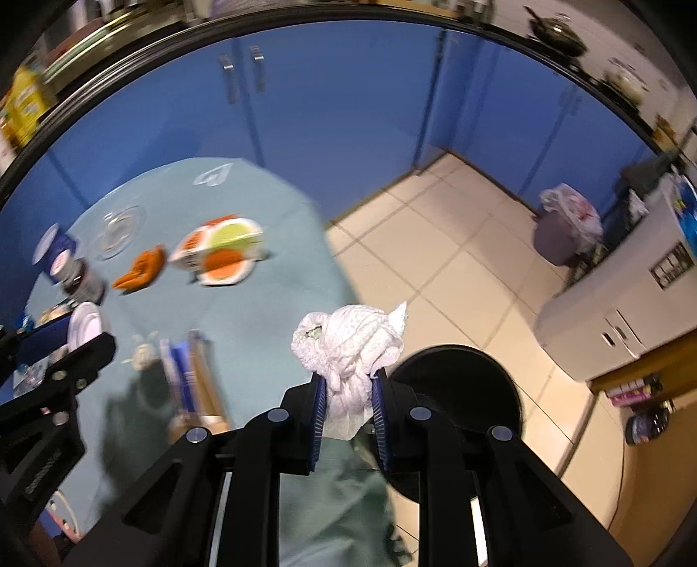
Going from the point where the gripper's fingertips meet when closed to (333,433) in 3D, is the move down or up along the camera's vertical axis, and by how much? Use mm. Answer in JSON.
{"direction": "down", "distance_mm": 30}

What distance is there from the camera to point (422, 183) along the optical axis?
114.5cm

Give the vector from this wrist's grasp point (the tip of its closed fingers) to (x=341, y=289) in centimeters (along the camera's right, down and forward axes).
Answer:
(-0.6, -4.2, 8.3)

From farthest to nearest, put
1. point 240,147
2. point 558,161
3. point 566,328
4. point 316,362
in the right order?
point 558,161 > point 566,328 > point 240,147 > point 316,362

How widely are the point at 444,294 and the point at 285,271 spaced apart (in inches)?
30.48

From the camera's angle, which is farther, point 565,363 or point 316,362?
point 565,363

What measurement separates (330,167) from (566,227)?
3.098ft

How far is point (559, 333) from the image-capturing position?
27.88 inches

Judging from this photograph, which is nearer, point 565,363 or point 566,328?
point 566,328

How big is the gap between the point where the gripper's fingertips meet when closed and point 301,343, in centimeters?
3.0

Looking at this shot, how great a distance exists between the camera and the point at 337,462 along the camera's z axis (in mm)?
155

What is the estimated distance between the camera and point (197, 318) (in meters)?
0.195

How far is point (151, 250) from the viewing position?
0.745ft

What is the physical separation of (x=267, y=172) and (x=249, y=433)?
292 mm

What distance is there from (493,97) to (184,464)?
1.420 metres

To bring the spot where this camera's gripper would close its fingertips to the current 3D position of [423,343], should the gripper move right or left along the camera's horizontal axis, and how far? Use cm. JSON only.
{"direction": "right", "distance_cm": 23.3}

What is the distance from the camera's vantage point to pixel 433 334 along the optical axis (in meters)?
0.819

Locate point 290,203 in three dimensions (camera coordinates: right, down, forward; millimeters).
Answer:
(-58, -93, 255)

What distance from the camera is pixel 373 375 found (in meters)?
0.111

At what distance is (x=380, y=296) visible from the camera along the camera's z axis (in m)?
0.875

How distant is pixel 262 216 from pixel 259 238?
0.061 m

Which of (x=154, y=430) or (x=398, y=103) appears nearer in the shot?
(x=154, y=430)

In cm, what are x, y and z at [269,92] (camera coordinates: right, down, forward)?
(-16.3, -42.1, 41.9)

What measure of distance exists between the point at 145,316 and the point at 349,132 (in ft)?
2.376

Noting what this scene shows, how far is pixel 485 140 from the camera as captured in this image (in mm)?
1043

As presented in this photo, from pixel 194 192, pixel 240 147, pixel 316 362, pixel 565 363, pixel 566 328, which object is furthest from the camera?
pixel 565 363

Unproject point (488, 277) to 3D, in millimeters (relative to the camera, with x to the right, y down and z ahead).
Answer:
(541, -73, 929)
